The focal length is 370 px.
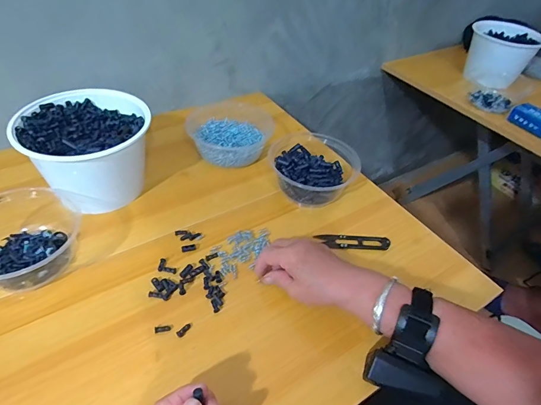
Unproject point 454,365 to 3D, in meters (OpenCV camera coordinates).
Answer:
(0.166, 0.147, 0.330)

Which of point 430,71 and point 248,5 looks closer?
point 248,5

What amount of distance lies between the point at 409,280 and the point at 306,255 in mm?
165

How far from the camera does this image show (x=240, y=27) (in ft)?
2.16

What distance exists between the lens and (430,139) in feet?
3.60

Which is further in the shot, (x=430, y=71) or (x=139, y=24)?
(x=430, y=71)

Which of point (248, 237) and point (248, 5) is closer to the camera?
point (248, 237)

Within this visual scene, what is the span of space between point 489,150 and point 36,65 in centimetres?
95.5

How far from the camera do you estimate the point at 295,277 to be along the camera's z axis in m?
0.40

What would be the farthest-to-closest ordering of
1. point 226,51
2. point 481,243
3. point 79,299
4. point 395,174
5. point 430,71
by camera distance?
1. point 395,174
2. point 481,243
3. point 430,71
4. point 226,51
5. point 79,299

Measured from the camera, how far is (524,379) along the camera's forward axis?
298 millimetres

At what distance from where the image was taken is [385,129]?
1052 millimetres

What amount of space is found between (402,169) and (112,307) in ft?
3.33

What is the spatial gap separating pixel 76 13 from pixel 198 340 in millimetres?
519

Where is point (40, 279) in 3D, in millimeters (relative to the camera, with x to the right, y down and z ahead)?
(-260, 87, 413)

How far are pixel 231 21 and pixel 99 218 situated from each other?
405mm

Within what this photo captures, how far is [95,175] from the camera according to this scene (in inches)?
18.74

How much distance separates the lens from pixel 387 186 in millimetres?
1156

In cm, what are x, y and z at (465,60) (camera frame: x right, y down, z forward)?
(44.6, -32.5, 83.7)

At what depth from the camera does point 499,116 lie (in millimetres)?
716

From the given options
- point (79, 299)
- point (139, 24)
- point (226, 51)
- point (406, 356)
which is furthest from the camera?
point (226, 51)

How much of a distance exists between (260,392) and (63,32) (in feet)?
1.92

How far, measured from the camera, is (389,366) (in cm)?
34.9
